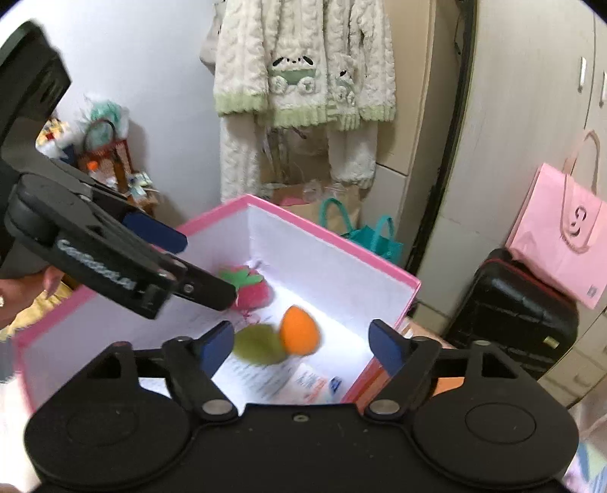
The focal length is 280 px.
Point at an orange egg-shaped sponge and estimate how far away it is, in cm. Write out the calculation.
Location: (300, 336)
Opposite edges: (280, 337), (316, 324)
Apparent size = √((316 − 280)² + (337 − 324)²) = 38 px
Actual size ≈ 3.7 cm
Distance from the camera = focal length × actual size ÷ apparent size = 280 × 3.7 ÷ 38 = 27.3 cm
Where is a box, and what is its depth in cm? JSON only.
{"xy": [313, 269], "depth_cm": 29.4}
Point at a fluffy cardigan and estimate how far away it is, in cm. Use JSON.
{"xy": [296, 62], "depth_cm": 57.4}
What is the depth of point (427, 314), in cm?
104.8
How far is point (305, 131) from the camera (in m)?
1.104
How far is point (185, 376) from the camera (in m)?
0.068
